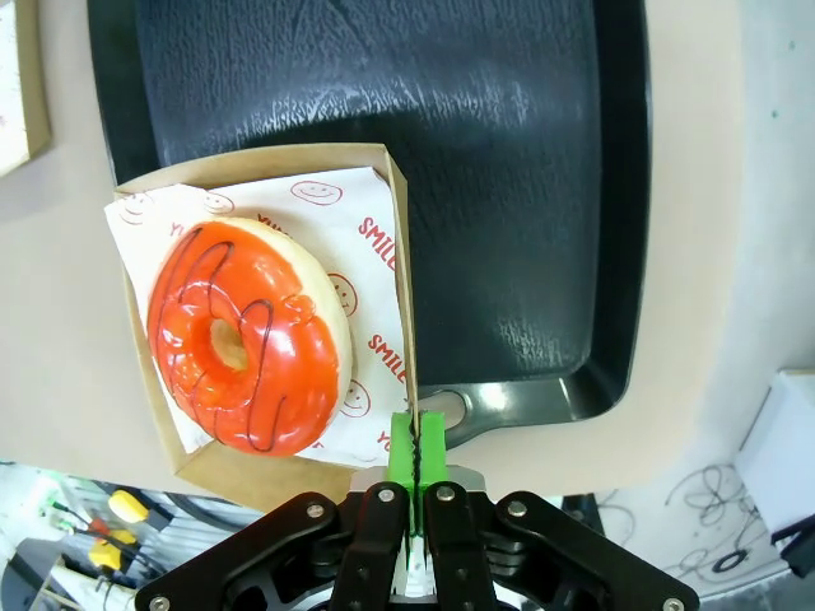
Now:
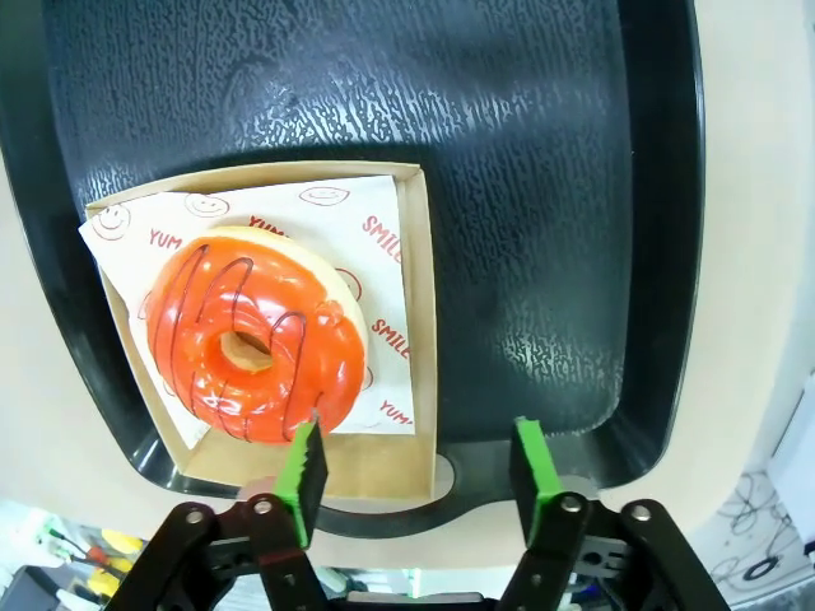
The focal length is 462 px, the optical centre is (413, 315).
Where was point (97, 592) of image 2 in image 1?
[97, 564]
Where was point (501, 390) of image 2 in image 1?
[502, 340]
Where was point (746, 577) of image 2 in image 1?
[716, 569]
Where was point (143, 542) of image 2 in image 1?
[149, 510]
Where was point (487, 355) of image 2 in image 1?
[493, 313]
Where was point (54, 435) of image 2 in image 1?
[99, 393]
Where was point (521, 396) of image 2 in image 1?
[517, 345]
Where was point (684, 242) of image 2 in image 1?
[635, 233]
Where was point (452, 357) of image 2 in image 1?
[468, 313]
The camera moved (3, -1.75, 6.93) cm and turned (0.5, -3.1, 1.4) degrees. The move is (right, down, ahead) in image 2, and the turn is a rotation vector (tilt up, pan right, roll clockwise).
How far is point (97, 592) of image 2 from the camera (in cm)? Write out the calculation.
In image 1: (97, 564)
Lens distortion: too large to triangulate
Depth by eye ≈ 59.0 cm
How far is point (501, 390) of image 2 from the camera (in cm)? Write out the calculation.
In image 1: (502, 340)
Lens distortion: small
With the camera's turn undone = (502, 340) rotated by (-0.5, 3.1, -1.4) degrees = (529, 342)
Parallax in y = 342 - 390 = -48 px
Pixels from centre = 342 - 315 = 27 px
Depth = (focal length · move down - pixels from centre · move ahead) / parallax = (462 · (-1.75) - 27 · 6.93) / (-48) = (-808.5 - 187.11) / (-48) = -995.61 / (-48) = 20.7 cm
